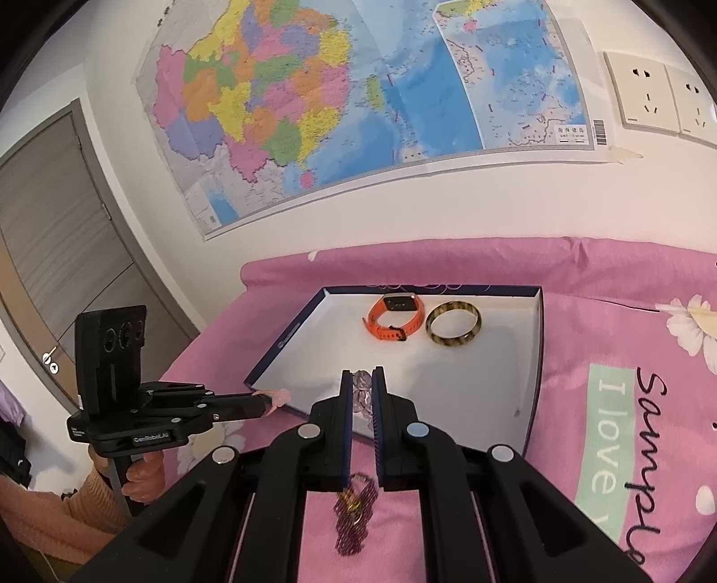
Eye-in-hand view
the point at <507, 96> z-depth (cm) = 19.3
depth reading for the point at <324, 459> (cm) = 7.3
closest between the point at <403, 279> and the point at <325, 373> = point at <325, 373>
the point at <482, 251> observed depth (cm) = 32.3
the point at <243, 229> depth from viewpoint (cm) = 59.8
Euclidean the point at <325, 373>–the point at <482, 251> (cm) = 24.7
